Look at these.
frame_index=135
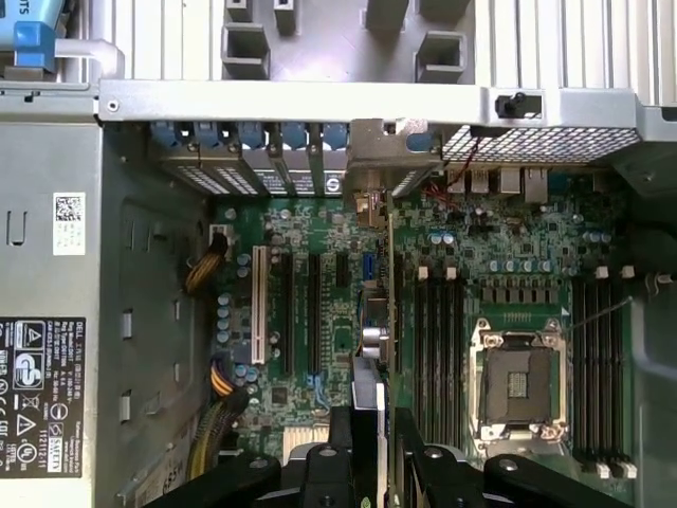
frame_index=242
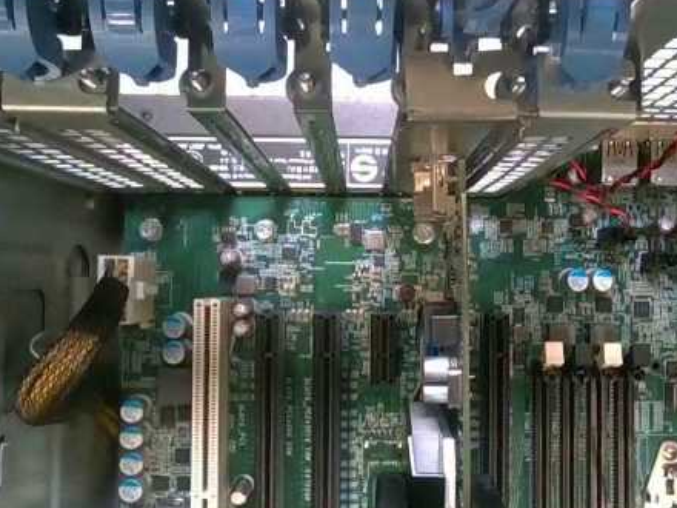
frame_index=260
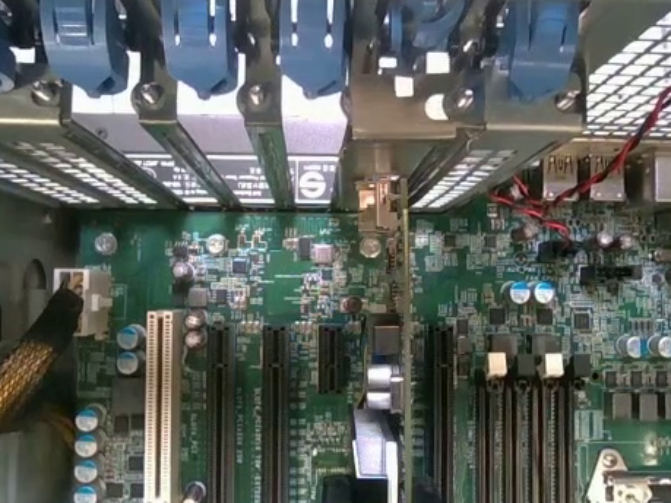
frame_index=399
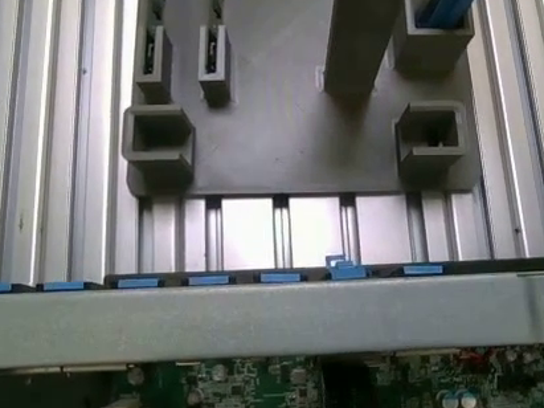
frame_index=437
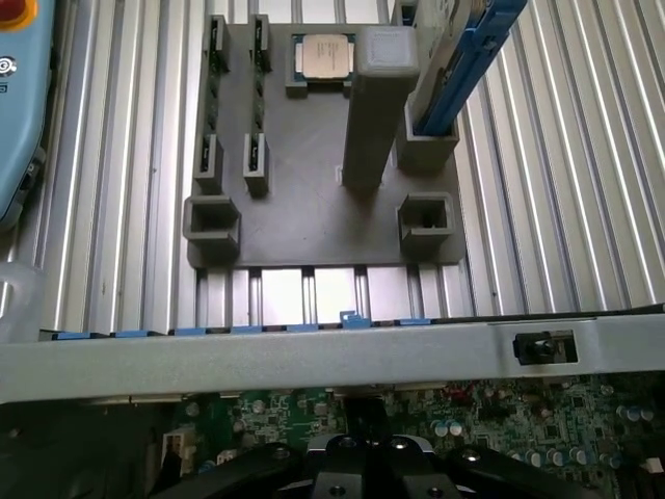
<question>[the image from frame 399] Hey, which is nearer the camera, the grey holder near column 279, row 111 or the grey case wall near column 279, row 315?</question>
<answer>The grey case wall.</answer>
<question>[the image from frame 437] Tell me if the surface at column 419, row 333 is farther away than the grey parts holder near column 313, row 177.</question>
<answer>No.</answer>
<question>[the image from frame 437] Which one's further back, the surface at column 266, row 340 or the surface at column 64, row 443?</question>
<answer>The surface at column 64, row 443.</answer>
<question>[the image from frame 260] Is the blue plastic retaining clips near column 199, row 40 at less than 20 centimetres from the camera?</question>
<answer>Yes.</answer>
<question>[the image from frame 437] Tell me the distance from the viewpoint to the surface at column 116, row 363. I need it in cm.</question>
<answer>Around 12.0 centimetres.</answer>
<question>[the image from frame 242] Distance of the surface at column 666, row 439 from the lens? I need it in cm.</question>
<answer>Around 21.5 centimetres.</answer>
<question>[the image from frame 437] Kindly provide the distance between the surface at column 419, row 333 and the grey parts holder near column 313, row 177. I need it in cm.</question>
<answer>Around 21.9 centimetres.</answer>
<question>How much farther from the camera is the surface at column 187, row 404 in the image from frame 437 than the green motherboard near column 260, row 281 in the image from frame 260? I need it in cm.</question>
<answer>4.2 centimetres.</answer>
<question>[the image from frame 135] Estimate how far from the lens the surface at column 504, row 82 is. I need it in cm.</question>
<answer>Around 35.2 centimetres.</answer>
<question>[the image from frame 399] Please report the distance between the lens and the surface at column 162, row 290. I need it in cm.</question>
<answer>Around 12.7 centimetres.</answer>
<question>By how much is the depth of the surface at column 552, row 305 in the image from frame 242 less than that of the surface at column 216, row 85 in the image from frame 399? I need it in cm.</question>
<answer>7.9 centimetres.</answer>
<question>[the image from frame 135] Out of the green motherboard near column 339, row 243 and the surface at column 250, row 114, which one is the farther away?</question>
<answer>The green motherboard near column 339, row 243.</answer>
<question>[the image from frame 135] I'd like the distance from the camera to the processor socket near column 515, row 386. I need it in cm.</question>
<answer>Around 31.7 centimetres.</answer>
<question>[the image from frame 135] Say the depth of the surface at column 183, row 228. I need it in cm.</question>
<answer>Around 26.6 centimetres.</answer>
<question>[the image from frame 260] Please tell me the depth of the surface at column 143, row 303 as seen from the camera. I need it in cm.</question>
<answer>Around 21.7 centimetres.</answer>
